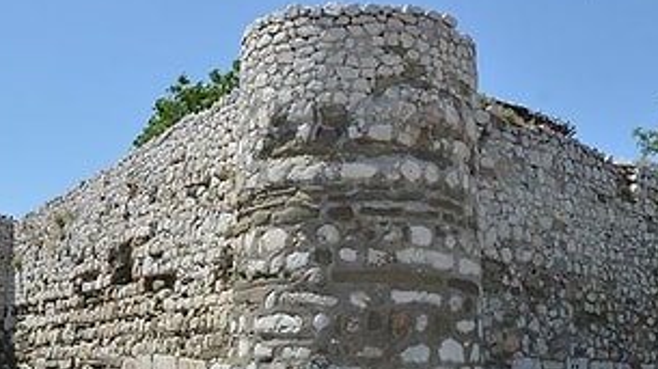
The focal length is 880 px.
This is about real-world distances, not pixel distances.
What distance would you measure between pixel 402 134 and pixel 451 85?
125 centimetres

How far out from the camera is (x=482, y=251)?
13.9 metres

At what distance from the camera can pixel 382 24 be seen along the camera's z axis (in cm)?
1220

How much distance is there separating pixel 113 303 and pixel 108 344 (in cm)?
83

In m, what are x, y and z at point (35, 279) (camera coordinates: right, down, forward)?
(-7.37, 2.42, 23.51)

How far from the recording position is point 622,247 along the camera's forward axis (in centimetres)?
1710

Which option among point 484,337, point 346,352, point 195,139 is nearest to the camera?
point 346,352

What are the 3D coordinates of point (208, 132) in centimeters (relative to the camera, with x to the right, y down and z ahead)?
(-214, -93, 1625)

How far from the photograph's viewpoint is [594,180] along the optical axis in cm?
1687

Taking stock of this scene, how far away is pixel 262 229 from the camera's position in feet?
39.5

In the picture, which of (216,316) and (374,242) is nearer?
(374,242)

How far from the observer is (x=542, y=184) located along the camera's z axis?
1553 centimetres

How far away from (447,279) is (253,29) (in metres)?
4.65

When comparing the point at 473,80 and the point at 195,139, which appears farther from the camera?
the point at 195,139

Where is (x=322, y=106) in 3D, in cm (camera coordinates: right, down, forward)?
(-7, -105, 1197)

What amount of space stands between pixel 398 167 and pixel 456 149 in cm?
108

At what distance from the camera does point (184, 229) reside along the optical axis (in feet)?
53.8

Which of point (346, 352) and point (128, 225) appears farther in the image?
point (128, 225)

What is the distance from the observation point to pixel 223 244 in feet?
49.0

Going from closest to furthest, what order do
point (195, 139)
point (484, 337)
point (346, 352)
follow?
point (346, 352) < point (484, 337) < point (195, 139)

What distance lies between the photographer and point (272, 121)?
40.2 feet

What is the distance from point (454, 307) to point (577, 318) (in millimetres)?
4802

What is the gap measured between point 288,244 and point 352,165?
1349 millimetres
